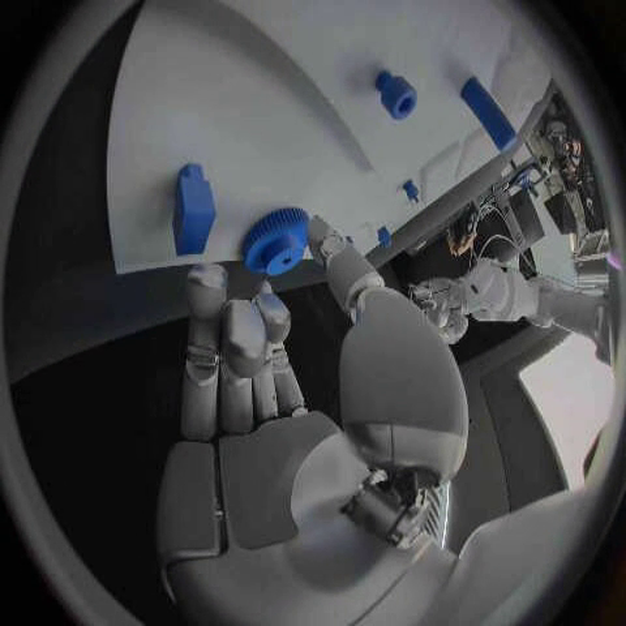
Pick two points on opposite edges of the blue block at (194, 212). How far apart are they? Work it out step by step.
Physical span ≈ 3.2 cm
Edges: (191, 254), (198, 165)
Span in pixels = sqrt((198 - 191)^2 + (254 - 165)^2) = 89 px
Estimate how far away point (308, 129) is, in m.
0.068
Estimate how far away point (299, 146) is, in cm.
7.6
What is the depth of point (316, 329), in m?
0.799
